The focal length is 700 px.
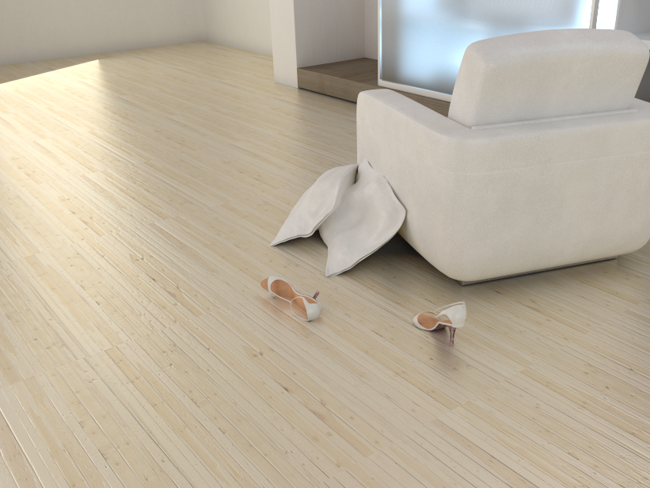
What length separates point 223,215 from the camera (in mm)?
3239

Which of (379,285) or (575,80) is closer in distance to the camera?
(575,80)

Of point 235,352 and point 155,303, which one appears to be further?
point 155,303

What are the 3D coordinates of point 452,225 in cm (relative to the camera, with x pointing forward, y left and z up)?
(232, -42, 6)

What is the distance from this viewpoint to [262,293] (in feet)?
8.29

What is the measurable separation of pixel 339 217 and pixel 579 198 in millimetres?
943

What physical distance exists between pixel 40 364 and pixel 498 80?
1666 mm

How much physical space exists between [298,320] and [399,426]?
2.07ft

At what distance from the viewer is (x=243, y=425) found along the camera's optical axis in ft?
6.08

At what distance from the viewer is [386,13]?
4.71m

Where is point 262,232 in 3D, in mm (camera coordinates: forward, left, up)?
(3039, 269, 49)

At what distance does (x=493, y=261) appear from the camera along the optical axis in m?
2.38

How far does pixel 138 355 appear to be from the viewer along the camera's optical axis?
2186 mm

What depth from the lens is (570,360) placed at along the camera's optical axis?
2064mm

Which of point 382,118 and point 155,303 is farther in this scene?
point 382,118

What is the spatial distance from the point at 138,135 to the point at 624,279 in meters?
3.16

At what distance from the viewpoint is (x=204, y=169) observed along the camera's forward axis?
153 inches

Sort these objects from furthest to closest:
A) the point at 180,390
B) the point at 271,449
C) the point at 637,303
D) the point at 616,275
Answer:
1. the point at 616,275
2. the point at 637,303
3. the point at 180,390
4. the point at 271,449

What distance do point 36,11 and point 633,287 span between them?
6704 mm

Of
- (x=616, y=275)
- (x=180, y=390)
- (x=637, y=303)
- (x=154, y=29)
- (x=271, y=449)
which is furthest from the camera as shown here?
(x=154, y=29)

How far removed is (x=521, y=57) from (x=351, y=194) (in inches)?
36.2

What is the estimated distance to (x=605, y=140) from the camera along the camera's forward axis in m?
2.32

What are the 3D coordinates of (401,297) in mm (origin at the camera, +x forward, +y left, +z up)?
(2460, -270, -188)
